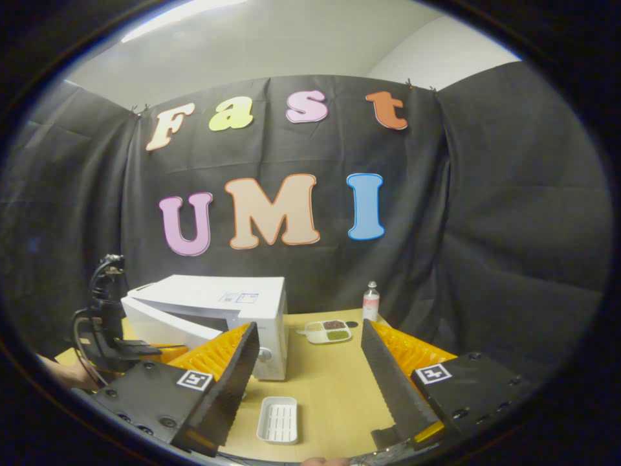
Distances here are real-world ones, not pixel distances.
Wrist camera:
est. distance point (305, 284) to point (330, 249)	205 millimeters
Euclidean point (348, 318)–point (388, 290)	279 millimeters
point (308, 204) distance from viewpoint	847 millimeters
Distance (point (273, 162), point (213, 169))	263 millimeters
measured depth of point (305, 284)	881 millimeters
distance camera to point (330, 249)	885 millimeters
